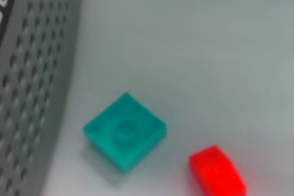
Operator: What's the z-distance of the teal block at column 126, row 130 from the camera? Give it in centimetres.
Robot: approximately 27.6 cm
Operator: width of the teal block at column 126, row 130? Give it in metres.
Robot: approximately 0.034 m
